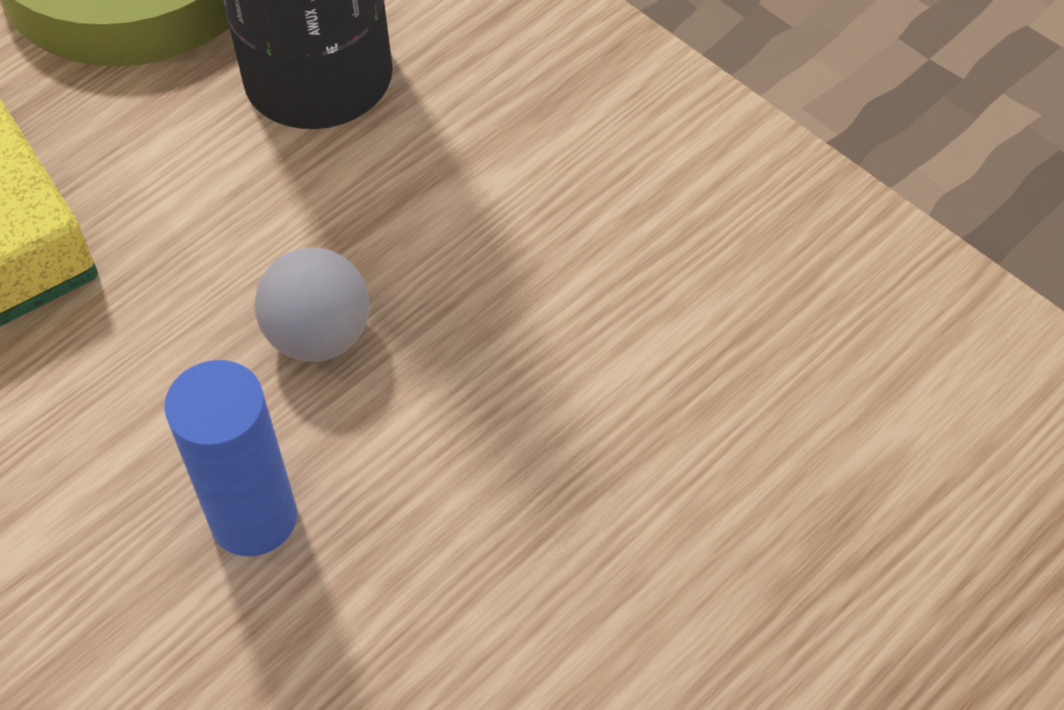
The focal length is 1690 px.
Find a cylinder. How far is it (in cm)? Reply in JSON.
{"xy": [232, 456], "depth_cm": 50.4}
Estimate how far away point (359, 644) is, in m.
0.542
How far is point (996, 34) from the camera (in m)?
1.823
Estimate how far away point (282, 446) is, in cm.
58.1
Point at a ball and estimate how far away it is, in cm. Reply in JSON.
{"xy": [312, 304], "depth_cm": 56.9}
